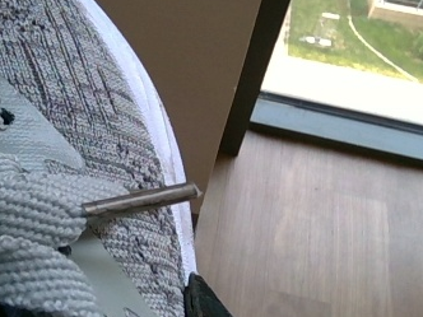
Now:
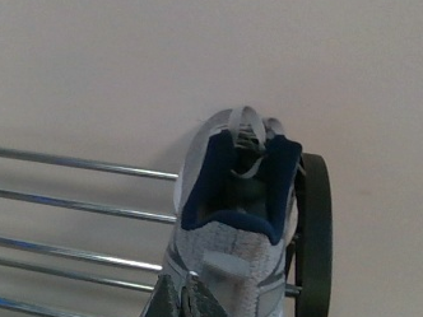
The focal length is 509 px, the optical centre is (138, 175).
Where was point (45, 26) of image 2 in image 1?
out of view
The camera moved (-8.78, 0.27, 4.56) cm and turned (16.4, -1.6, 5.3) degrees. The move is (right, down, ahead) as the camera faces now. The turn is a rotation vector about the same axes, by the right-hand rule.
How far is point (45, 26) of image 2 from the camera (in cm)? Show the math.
Match in image 1: out of view, so can't triangulate
Depth ≈ 47.8 cm
